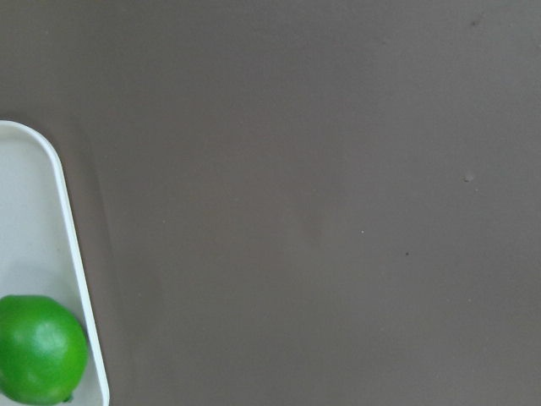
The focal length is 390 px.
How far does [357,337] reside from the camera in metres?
0.265

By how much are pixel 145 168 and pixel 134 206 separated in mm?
27

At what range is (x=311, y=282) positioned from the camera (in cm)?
26.1

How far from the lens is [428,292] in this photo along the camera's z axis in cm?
25.8

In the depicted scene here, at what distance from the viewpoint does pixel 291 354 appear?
0.269m

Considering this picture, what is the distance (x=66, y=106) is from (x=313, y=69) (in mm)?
161

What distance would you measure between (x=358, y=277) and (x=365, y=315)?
26 mm

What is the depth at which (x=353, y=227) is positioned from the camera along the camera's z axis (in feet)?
0.837

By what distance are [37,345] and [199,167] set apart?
5.65 inches

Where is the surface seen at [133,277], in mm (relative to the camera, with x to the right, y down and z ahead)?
(-94, 52, 268)

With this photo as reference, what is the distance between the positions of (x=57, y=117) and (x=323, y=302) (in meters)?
0.214

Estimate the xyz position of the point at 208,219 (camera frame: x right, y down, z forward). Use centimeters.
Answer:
(-4.2, 1.2, 26.0)

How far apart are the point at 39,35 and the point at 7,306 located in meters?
0.171

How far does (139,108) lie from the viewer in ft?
0.828

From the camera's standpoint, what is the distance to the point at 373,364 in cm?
26.7

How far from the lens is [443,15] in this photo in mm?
235

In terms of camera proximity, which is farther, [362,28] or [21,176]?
[21,176]

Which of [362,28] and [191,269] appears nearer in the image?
[362,28]

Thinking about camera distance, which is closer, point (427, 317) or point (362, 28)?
point (362, 28)

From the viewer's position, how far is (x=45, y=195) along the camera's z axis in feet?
0.858

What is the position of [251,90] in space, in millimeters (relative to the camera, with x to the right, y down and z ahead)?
(-13, -70, 247)
